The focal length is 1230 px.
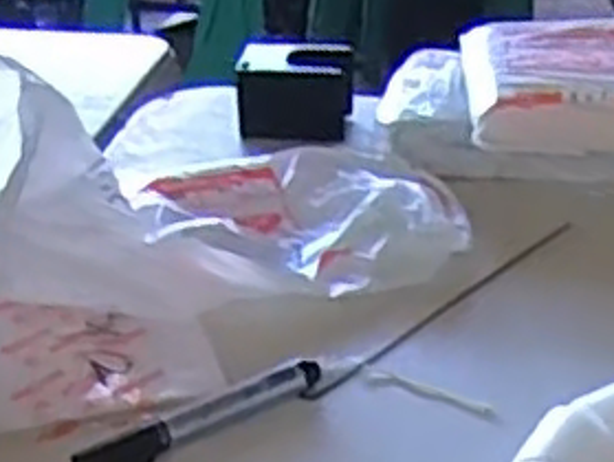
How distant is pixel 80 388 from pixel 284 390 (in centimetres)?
11.1

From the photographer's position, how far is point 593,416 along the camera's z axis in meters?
0.570

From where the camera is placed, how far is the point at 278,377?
640mm

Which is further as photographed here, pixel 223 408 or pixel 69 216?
pixel 69 216

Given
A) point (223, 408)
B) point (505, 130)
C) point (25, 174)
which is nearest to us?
point (223, 408)

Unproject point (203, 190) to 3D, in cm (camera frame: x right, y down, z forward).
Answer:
(-6.9, -2.7, 82.9)

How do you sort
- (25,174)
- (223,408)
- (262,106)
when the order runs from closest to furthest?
(223,408), (25,174), (262,106)

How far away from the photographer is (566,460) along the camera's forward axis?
553 millimetres

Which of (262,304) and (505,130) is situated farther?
(505,130)

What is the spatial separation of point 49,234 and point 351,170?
254 millimetres

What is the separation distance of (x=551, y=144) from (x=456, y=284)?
0.457 ft

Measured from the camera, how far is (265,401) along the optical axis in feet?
2.072

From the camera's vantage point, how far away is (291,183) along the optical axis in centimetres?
85.0

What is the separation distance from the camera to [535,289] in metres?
0.751

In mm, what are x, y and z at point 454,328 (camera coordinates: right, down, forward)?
(86, 57, 717)

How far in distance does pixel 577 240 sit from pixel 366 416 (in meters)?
0.239

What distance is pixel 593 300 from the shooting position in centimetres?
73.4

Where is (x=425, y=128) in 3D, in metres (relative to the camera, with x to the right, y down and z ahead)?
(0.085, -0.073, 0.884)

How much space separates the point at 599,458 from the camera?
1.833 ft

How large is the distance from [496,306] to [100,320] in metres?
0.234

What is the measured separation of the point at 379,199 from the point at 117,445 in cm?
27.6

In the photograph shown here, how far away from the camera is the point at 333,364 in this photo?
26.17 inches
